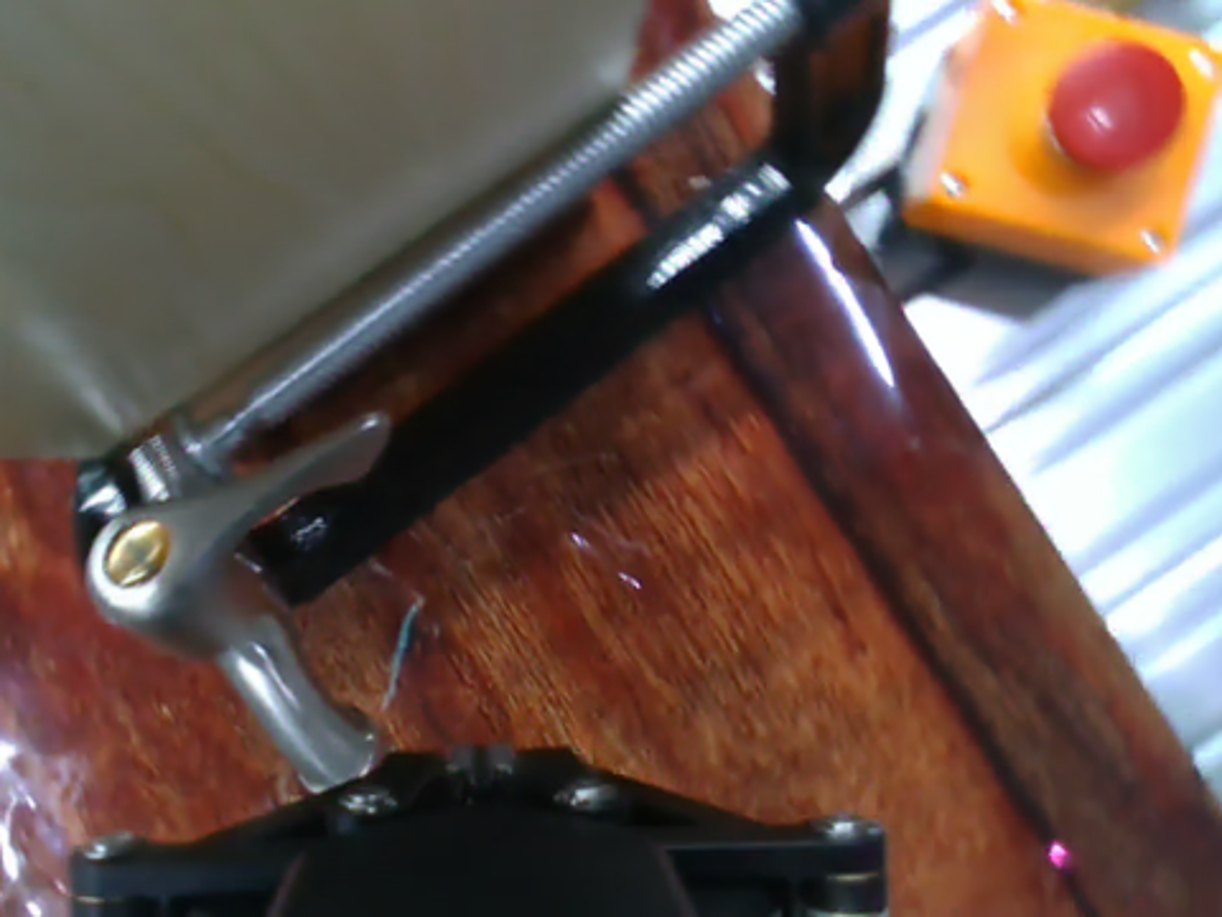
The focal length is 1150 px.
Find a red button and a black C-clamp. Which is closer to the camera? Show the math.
Red button: at (1065, 115), depth ≈ 34.8 cm
Black C-clamp: at (518, 347), depth ≈ 38.8 cm
Depths: 34.8 < 38.8
Closer to the camera: red button
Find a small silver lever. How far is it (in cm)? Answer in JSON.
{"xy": [225, 612], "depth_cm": 25.4}
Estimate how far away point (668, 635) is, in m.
0.426
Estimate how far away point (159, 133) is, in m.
0.161
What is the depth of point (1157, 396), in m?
0.423
